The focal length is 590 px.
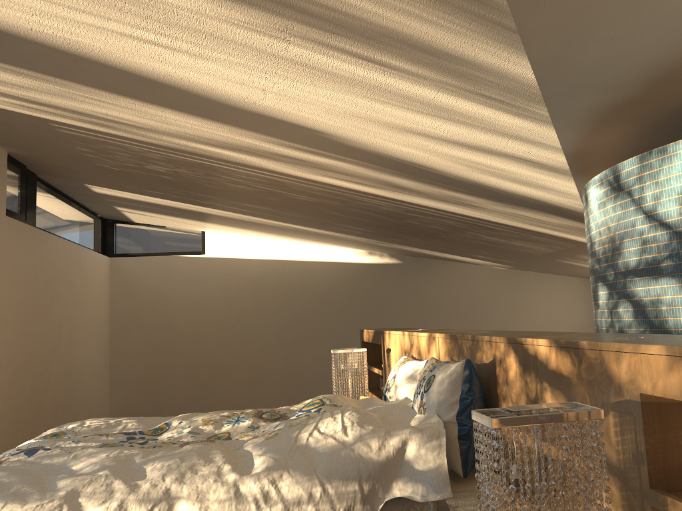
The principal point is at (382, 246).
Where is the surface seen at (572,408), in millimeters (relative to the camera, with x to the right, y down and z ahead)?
(413, 351, 1278)

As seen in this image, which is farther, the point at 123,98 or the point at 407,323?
the point at 407,323

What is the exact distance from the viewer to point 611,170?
283 centimetres

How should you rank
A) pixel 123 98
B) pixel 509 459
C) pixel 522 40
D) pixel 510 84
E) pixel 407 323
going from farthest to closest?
1. pixel 407 323
2. pixel 123 98
3. pixel 510 84
4. pixel 522 40
5. pixel 509 459

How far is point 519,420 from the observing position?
1.16 meters

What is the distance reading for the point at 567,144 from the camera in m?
3.12

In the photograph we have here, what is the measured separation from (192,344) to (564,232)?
4581 mm

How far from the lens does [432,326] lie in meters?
7.75

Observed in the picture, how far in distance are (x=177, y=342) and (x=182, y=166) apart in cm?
345

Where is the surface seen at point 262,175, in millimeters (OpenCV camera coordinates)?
(-891, -533, 4395)

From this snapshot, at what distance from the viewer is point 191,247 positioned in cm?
742

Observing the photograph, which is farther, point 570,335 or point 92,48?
point 92,48

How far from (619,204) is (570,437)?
1.85 meters

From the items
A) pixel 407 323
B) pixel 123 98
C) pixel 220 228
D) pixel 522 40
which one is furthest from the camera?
pixel 407 323

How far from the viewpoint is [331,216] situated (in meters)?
5.69

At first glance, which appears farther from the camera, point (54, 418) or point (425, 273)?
point (425, 273)

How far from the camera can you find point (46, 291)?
16.9 ft

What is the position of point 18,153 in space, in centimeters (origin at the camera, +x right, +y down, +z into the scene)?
(-277, -71, 449)

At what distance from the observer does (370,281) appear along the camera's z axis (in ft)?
25.2

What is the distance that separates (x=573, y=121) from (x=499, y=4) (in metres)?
1.09

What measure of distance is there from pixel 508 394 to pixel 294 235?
5.22 m

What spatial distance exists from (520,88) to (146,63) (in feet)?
5.44

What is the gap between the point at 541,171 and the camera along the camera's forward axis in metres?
3.62
